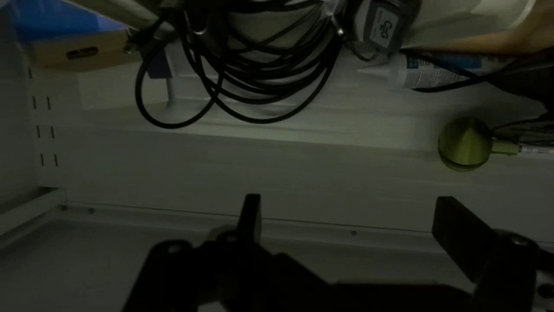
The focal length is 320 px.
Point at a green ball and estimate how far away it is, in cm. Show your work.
Position in the image: (463, 144)
Edge pixels: (464, 116), (464, 169)
Size in the image = 169 - 116 = 53 px
True size ≈ 6.3 cm
Distance = focal length · true size / size in the image = 320 · 6.3 / 53 = 38.0 cm
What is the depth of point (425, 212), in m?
0.440
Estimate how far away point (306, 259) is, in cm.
41.7
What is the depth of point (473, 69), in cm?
34.5
